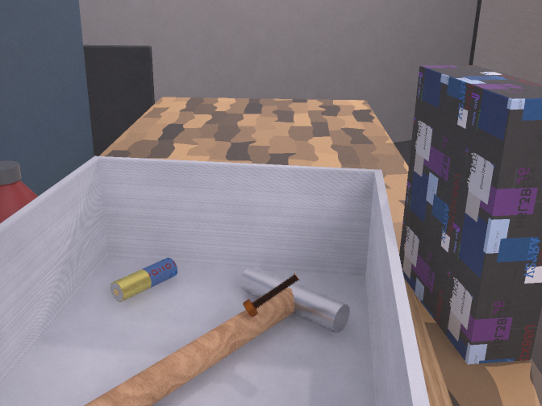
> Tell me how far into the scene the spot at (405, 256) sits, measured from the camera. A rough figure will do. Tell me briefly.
Roughly 24 inches from the viewpoint.
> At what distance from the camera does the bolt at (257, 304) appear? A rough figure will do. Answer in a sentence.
The camera is 19 inches from the bolt at (257, 304).
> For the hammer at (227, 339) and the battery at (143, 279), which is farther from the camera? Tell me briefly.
Farther: the battery
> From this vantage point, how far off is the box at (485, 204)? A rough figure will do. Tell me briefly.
18 inches from the camera.
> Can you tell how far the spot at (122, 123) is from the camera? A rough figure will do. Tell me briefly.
Approximately 73 inches.
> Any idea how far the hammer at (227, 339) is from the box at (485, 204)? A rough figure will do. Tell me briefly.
Roughly 9 inches.
